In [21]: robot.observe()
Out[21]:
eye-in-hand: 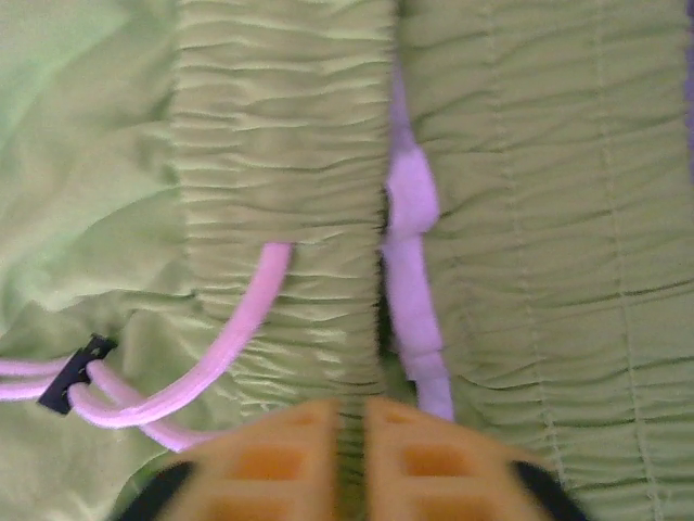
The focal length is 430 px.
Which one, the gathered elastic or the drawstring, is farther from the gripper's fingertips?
The gathered elastic.
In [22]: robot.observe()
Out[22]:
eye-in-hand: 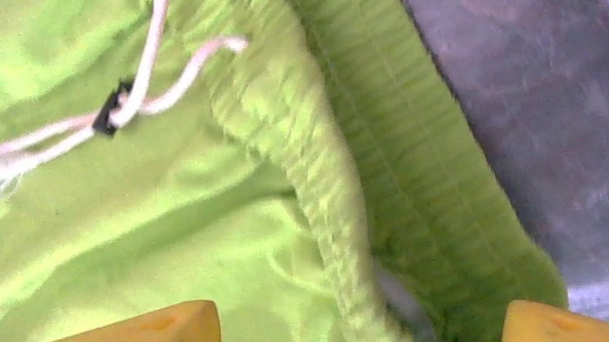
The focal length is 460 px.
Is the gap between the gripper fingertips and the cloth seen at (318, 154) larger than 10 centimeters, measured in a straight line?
No.
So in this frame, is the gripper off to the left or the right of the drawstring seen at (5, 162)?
Right.
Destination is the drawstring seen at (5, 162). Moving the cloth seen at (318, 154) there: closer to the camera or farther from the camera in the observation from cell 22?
Farther.
